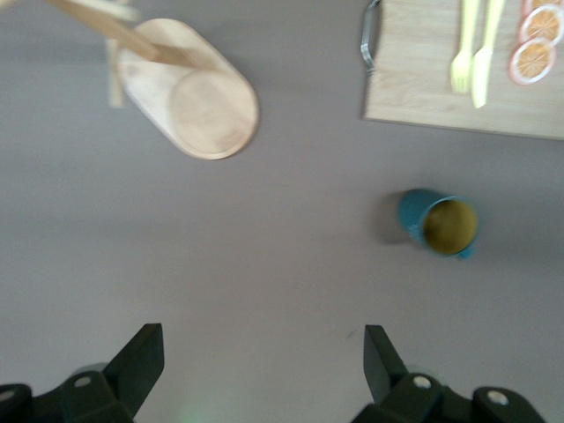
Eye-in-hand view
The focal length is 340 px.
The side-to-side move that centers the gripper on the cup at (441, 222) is 24.9 centimetres right.
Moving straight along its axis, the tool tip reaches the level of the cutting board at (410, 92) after 34.3 centimetres.
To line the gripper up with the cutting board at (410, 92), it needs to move 18.9 centimetres right.
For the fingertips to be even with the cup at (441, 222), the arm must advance 35.8 centimetres.
